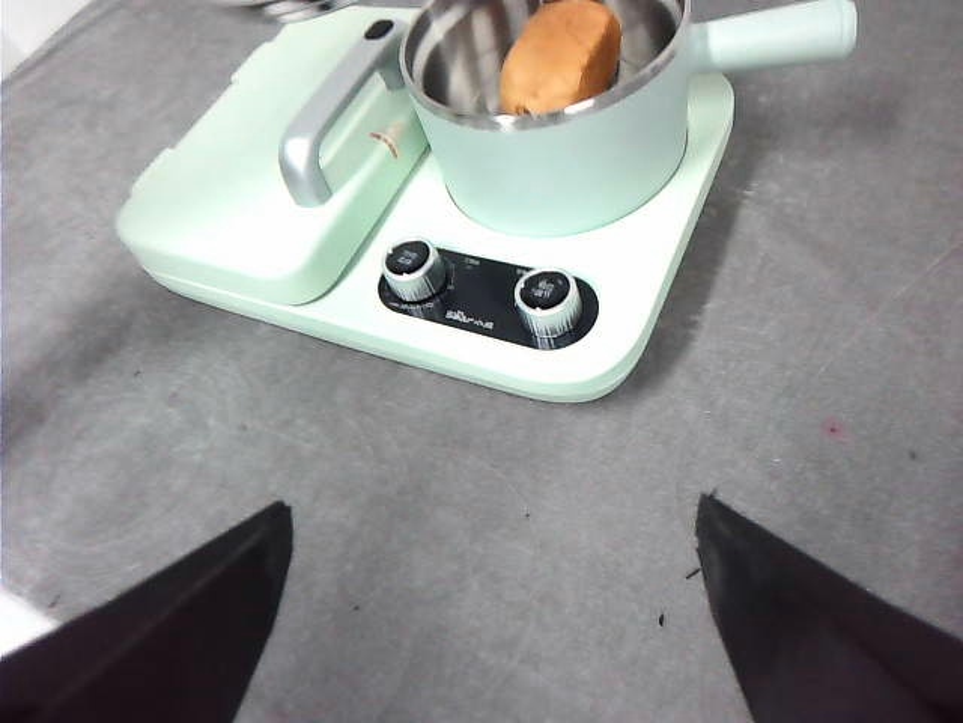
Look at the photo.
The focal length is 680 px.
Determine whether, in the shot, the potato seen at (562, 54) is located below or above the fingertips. above
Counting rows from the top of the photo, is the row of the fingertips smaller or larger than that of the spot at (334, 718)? smaller
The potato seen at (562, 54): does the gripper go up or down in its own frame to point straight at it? up
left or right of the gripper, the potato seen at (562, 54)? right
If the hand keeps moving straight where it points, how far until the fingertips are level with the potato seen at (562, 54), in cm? 28.5
